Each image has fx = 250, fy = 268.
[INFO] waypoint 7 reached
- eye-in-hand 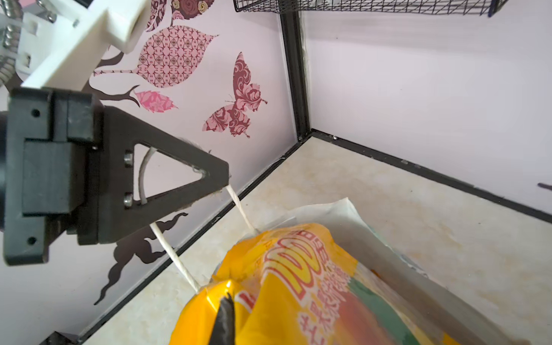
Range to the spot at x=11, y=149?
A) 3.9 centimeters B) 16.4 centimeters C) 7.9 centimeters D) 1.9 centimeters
C
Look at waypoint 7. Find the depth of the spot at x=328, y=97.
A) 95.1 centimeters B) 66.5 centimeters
B
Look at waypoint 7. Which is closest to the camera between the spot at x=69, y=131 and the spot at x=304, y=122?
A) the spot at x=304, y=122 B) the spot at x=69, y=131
B
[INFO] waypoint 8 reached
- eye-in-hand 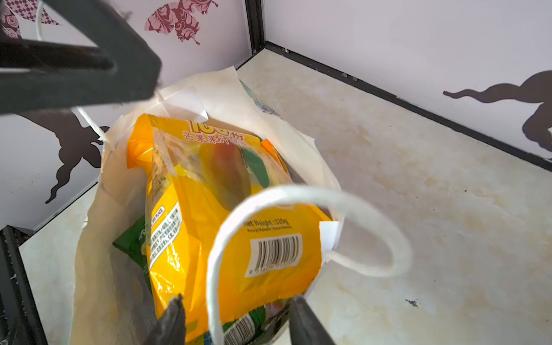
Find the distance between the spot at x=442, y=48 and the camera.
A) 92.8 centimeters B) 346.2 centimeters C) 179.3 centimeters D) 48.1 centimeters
D
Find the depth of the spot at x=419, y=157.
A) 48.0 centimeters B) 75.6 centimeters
A
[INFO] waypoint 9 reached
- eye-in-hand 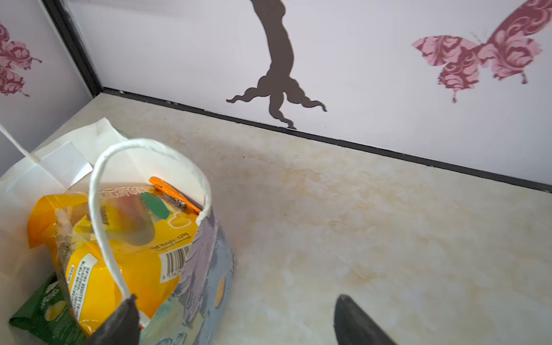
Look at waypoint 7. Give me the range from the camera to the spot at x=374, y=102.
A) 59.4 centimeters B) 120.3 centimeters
A
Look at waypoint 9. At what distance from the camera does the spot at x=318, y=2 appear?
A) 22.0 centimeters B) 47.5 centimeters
B
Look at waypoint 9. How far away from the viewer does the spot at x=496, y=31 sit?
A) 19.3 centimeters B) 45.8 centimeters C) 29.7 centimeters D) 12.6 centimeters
B
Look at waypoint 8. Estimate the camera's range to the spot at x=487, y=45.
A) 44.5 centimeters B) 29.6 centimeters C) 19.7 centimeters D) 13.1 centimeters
A
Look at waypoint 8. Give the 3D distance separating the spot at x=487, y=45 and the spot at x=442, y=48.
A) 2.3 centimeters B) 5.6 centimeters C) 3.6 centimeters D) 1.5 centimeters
B
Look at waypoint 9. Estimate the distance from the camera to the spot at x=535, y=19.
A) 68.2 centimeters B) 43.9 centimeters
B
